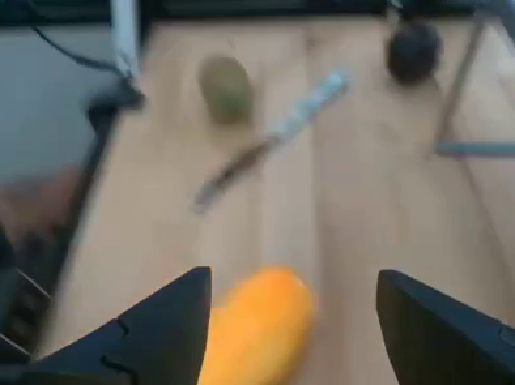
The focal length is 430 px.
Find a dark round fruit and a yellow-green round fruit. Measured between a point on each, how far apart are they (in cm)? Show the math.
Dark round fruit: at (413, 51), depth ≈ 42.4 cm
Yellow-green round fruit: at (224, 78), depth ≈ 40.2 cm
Offset in the image plane ≈ 19.2 cm
Depth offset = 42.4 - 40.2 = 2.2 cm
Straight-line distance = √(offset in the image plane² + depth offset²) = √(19.2² + 2.2²) = 19.3 cm
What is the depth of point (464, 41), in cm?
49.4
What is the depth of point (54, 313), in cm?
30.4
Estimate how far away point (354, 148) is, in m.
0.395
